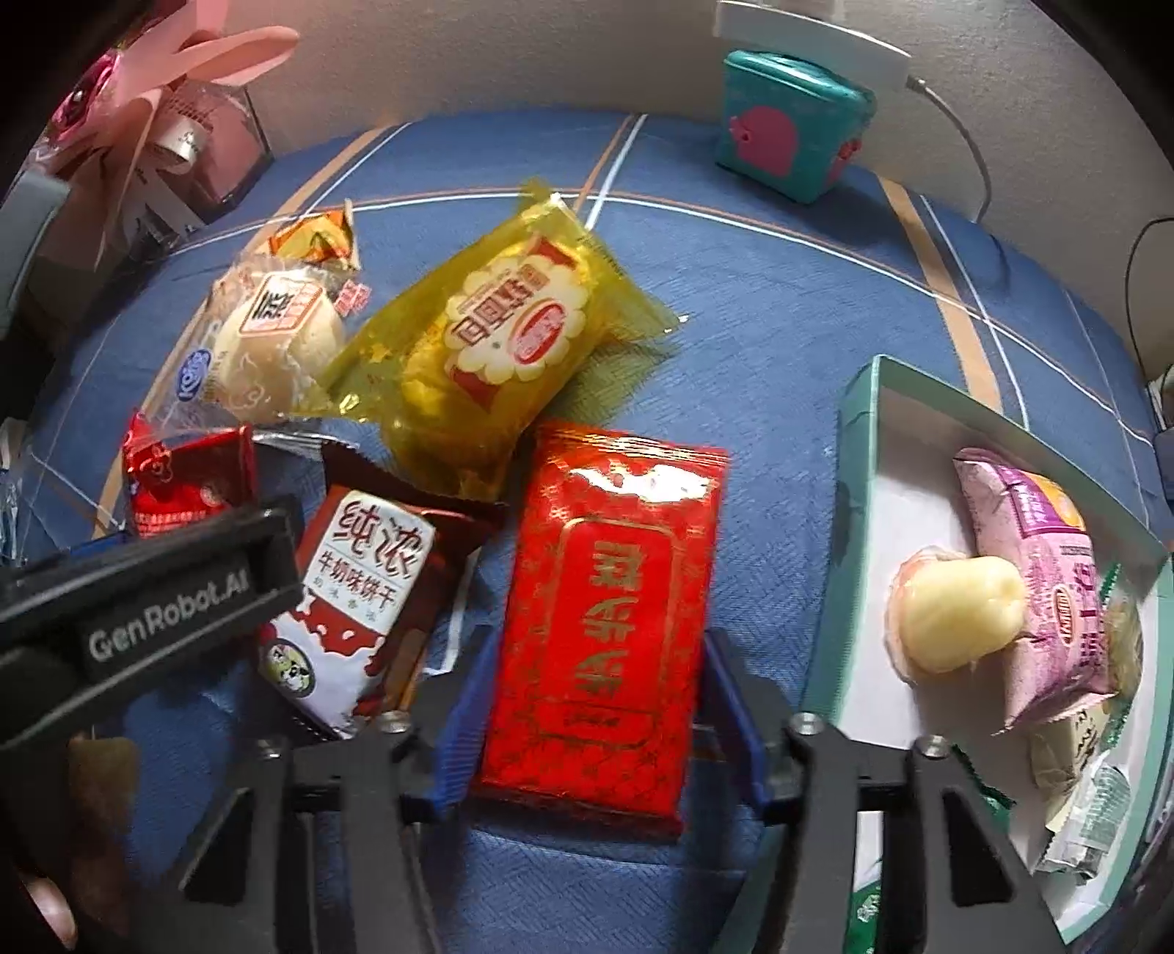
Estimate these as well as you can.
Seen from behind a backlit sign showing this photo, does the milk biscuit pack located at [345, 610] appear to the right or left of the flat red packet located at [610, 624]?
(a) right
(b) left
a
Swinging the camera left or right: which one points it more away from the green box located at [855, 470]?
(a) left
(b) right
a
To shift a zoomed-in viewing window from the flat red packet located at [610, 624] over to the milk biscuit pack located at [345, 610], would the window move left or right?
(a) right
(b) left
b
